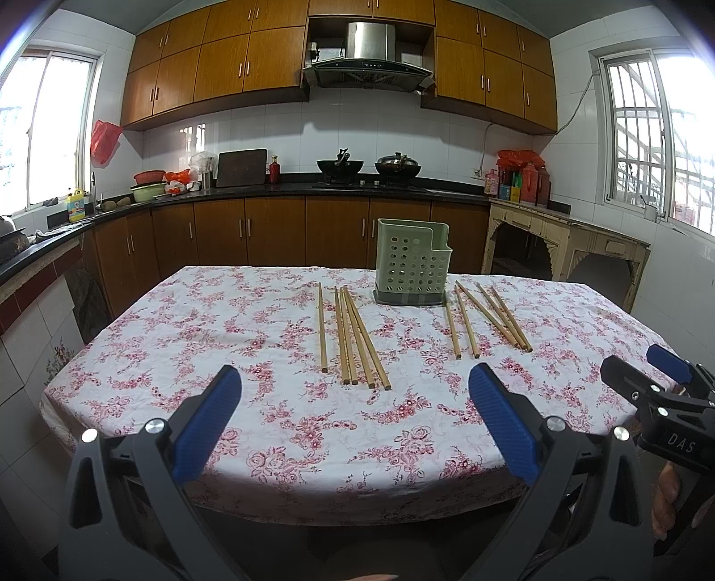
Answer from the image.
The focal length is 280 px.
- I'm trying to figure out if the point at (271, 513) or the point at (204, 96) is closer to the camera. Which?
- The point at (271, 513).
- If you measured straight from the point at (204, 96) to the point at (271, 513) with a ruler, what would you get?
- 222.1 centimetres.
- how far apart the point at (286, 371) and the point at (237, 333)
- 11.5 centimetres.
